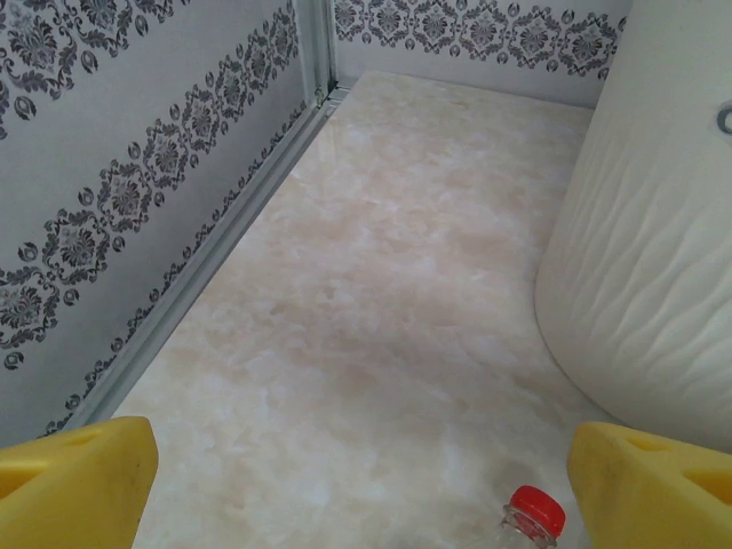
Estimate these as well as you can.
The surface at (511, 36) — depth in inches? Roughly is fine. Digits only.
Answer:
21
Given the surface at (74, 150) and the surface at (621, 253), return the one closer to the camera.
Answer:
surface at (621, 253)
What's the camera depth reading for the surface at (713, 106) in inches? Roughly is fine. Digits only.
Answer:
7
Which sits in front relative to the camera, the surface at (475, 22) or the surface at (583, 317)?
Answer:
surface at (583, 317)
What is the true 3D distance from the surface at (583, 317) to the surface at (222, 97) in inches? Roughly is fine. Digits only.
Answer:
16
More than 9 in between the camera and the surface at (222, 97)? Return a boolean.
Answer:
true
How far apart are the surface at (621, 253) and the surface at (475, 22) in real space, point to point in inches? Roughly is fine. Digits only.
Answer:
16
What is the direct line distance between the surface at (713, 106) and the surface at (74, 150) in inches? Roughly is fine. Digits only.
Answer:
15
